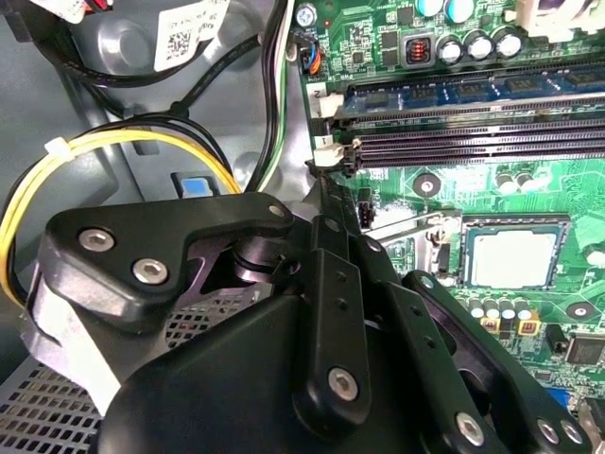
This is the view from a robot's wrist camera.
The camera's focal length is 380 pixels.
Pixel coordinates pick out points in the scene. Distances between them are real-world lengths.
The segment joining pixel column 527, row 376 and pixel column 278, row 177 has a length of 0.133 meters.
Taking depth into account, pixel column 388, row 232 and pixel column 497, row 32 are 0.092 meters apart.
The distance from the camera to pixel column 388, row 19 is 0.131 meters.
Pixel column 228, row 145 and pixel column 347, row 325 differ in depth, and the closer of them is pixel column 347, row 325.
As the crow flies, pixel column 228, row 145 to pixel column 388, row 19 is 0.093 meters.
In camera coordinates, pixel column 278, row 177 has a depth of 0.189 meters.
